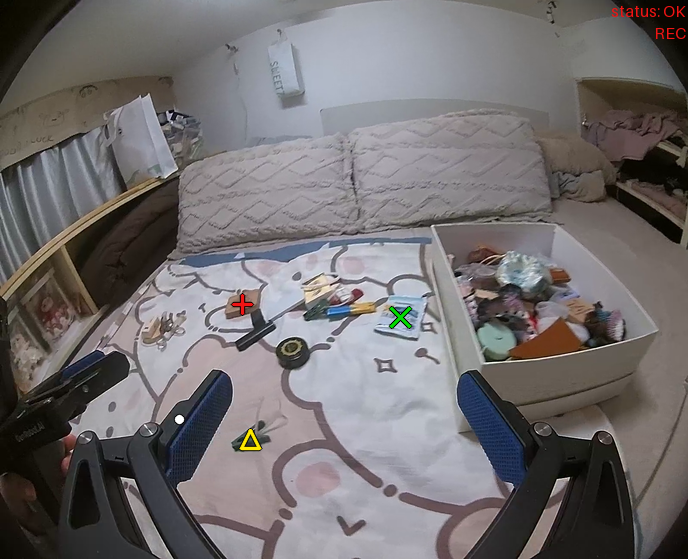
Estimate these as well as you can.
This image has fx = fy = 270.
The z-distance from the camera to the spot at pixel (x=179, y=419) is 0.069 m.
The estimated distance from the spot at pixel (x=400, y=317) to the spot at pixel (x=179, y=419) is 0.365 m.
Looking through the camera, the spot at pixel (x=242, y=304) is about 0.511 m away.
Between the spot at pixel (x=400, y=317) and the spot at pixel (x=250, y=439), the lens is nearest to the spot at pixel (x=250, y=439).
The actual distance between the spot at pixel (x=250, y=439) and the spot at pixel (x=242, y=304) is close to 0.305 m.
